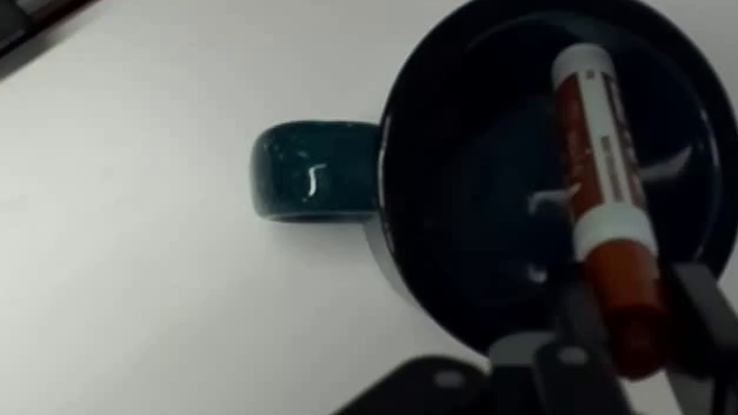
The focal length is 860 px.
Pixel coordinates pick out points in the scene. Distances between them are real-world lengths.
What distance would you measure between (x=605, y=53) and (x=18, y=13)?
18.0 cm

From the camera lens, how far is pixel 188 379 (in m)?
0.299

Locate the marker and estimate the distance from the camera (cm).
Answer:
(605, 187), 18.5 cm

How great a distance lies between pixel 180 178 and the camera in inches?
11.93

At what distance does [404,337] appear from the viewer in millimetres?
307

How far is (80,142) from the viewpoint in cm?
30.1

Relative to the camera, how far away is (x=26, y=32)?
0.302m

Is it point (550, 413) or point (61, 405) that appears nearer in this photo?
point (550, 413)

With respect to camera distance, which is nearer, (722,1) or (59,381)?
(59,381)

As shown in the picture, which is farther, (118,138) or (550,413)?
(118,138)

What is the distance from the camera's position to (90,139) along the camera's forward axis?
0.989 ft

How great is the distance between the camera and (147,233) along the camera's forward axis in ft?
0.987

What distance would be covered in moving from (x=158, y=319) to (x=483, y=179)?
0.444 feet

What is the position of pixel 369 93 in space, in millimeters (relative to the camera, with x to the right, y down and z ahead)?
(1, -41, 311)

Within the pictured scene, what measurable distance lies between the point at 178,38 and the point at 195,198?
5.5cm

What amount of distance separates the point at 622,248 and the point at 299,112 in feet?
0.536

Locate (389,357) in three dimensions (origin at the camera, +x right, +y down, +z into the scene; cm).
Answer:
(0.8, 5.3, 30.6)

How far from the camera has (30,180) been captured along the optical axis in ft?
0.979
